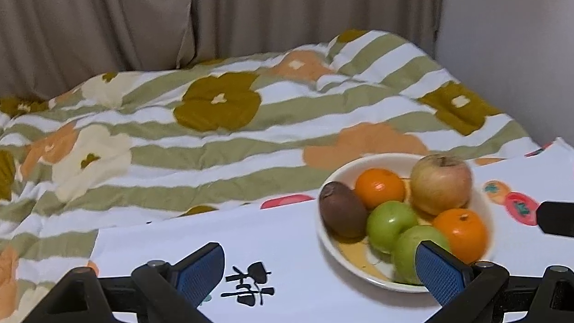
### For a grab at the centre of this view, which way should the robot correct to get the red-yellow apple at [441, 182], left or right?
right

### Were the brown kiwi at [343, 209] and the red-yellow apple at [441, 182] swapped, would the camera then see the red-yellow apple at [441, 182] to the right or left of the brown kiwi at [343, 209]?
left

